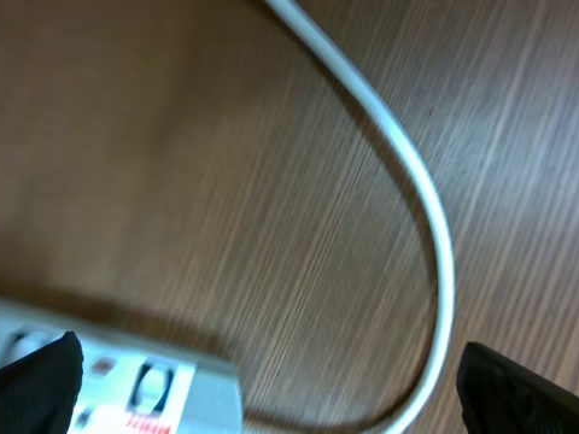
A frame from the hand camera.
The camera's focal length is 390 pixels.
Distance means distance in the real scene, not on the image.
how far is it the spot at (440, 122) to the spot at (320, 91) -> About 2.8in
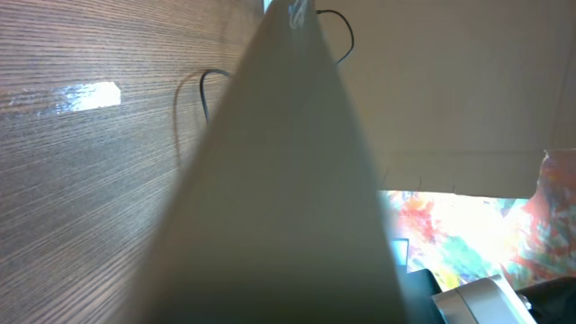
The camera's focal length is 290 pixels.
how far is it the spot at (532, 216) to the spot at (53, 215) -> About 105.4in
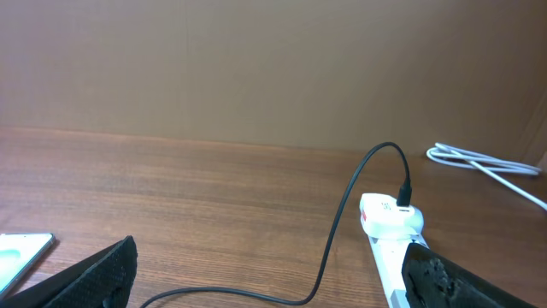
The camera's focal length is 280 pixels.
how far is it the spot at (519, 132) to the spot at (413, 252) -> About 27.1in
